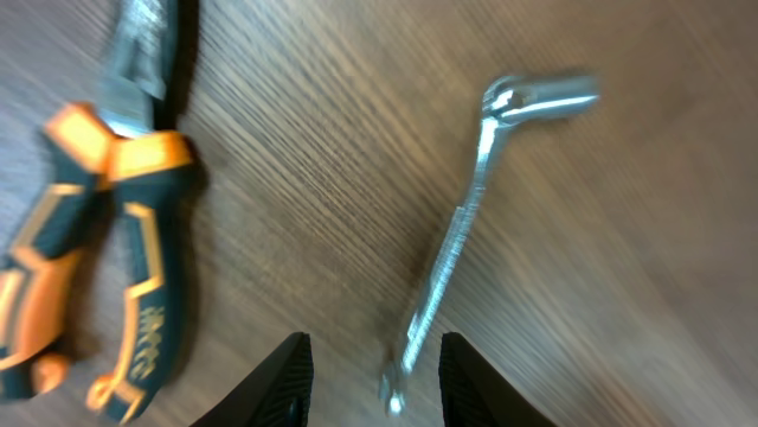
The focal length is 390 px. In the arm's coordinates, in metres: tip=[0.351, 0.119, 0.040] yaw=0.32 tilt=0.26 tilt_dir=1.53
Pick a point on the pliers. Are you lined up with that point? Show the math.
Pliers: at (124, 160)
Spot straight below the gripper: (363, 272)
Error right in the picture ≈ -0.072 m
Error up in the picture ≈ 0.045 m
Picture right, in the arm's axes = (cos(yaw), sin(yaw)) = (cos(0.32), sin(0.32)) = (0.949, 0.315)
Picture up, in the arm's axes = (-sin(yaw), cos(yaw)) = (-0.315, 0.949)
Move = error right · picture right + error up · picture up = -0.072 · (0.949, 0.315) + 0.045 · (-0.315, 0.949) = (-0.083, 0.020) m
New position = tip + move = (0.351, 0.119) + (-0.083, 0.020) = (0.268, 0.139) m
Distance to move = √((-0.083)² + 0.020²) = 0.085 m
Lined up (within 0.02 m)? 0.085 ≥ 0.02, so no
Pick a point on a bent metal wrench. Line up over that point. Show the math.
Bent metal wrench: at (522, 99)
Spot straight below the gripper: (363, 272)
Error right in the picture ≈ 0.056 m
Error up in the picture ≈ 0.066 m
Picture right, in the arm's axes = (cos(yaw), sin(yaw)) = (cos(0.32), sin(0.32)) = (0.949, 0.315)
Picture up, in the arm's axes = (-sin(yaw), cos(yaw)) = (-0.315, 0.949)
Move = error right · picture right + error up · picture up = 0.056 · (0.949, 0.315) + 0.066 · (-0.315, 0.949) = (0.032, 0.080) m
New position = tip + move = (0.351, 0.119) + (0.032, 0.080) = (0.383, 0.199) m
Distance to move = √(0.032² + 0.080²) = 0.086 m
Already lined up (within 0.02 m)? 0.086 ≥ 0.02, so no
